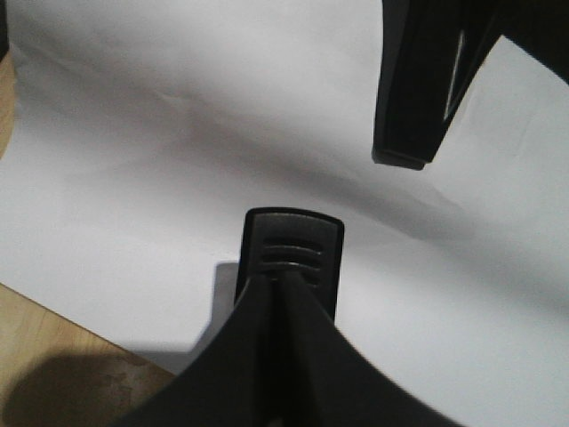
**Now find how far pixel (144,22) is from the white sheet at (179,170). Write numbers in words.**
three inches

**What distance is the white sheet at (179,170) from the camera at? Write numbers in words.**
nine inches

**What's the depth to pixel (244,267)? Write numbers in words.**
five inches

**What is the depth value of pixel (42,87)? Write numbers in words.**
nine inches

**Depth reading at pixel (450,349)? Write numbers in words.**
eight inches

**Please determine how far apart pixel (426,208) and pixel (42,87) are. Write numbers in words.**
eight inches

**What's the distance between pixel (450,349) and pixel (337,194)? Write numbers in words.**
four inches

